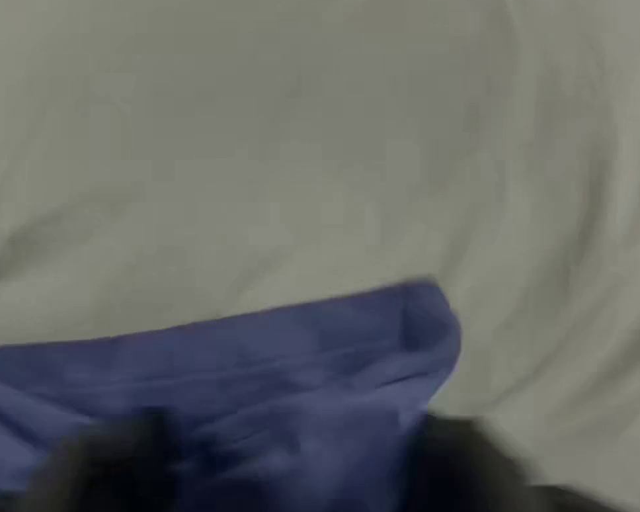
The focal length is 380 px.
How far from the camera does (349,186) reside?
5.22 inches

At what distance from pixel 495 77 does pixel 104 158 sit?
187 mm

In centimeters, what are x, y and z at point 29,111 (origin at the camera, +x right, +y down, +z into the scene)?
(-13.7, -6.9, 13.4)

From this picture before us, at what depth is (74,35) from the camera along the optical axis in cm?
15.6

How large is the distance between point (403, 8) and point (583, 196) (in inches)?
5.43

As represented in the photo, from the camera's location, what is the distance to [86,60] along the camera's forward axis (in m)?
0.148

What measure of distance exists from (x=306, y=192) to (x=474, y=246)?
66mm

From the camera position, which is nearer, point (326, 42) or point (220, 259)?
point (220, 259)

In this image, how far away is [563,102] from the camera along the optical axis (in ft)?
0.548

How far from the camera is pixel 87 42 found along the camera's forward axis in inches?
6.04

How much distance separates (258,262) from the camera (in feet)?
0.410

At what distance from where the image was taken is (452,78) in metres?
0.161

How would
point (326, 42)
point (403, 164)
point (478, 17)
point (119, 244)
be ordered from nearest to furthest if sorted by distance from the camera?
point (119, 244) → point (403, 164) → point (326, 42) → point (478, 17)

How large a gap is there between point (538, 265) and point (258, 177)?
114 millimetres

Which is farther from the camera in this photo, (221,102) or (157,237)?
(221,102)

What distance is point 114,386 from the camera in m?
0.160

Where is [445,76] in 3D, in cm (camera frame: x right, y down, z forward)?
(6.1, -8.4, 16.1)

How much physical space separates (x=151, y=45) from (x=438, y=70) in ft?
0.461

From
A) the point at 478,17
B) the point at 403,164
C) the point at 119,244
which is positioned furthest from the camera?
the point at 478,17

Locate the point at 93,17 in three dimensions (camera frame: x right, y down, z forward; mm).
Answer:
(-129, -140, 162)

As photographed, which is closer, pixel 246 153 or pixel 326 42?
pixel 246 153

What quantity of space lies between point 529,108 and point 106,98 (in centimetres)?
20.0

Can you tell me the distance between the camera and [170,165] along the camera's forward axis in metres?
0.129
